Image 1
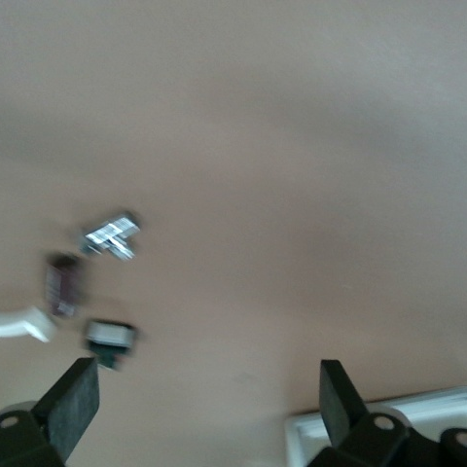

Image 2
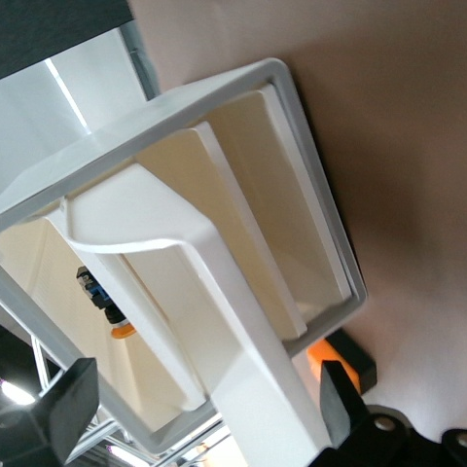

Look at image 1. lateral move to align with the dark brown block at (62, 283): 6.2 inches to the left.
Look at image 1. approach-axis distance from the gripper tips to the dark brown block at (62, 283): 8.1 inches.
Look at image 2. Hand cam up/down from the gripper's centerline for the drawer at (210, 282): Up.
